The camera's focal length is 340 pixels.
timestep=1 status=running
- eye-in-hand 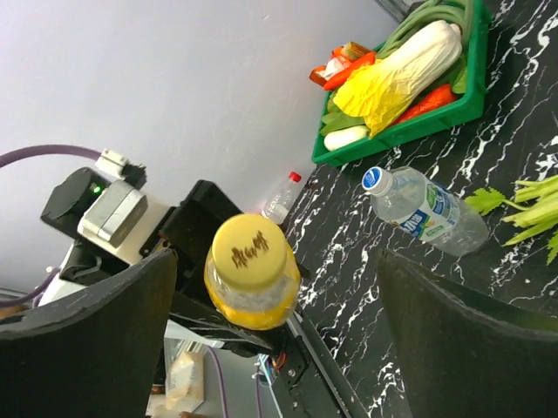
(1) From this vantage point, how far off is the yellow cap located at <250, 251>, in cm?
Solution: 13.1 centimetres.
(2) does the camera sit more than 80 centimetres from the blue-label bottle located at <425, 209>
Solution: No.
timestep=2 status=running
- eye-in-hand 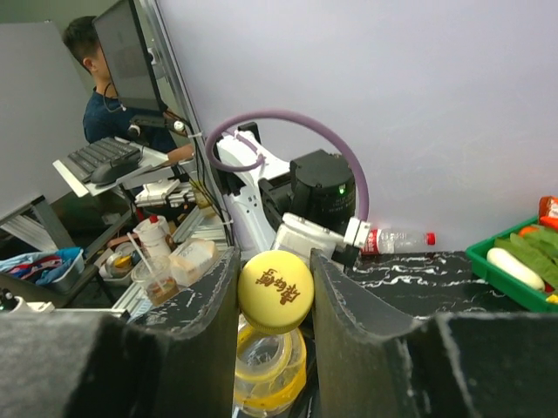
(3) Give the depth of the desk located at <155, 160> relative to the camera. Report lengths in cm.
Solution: 77.4 centimetres.
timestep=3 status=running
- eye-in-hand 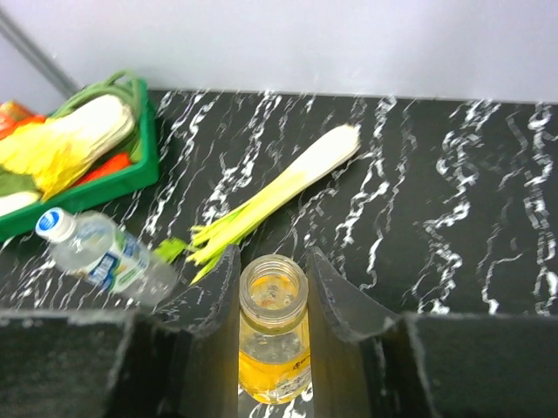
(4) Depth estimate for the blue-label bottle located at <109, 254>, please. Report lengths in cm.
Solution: 37.2 centimetres.
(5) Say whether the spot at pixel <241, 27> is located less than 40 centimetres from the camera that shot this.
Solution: No.
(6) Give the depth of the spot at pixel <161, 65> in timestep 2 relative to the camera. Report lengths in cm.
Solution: 79.3 centimetres.
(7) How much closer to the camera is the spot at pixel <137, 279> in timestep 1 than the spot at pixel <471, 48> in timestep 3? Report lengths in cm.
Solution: 36.1 centimetres.
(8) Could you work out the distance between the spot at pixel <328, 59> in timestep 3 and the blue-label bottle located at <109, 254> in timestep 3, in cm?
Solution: 43.9 centimetres.
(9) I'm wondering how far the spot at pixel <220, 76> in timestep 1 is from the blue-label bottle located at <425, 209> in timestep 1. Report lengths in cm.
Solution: 57.2 centimetres.
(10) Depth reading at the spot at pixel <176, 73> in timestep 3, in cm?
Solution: 69.5 centimetres.
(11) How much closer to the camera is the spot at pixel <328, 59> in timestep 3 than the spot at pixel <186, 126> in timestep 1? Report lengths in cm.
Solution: 23.1 centimetres.
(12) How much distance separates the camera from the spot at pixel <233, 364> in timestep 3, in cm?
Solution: 9.4 centimetres.
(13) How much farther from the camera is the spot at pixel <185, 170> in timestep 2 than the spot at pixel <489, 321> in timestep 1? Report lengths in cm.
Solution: 85.5 centimetres.
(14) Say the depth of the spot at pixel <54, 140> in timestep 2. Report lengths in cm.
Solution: 221.1 centimetres.
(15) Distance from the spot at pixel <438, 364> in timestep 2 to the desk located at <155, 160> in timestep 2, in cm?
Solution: 81.0 centimetres.
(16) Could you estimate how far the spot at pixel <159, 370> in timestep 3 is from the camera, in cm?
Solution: 4.8 centimetres.
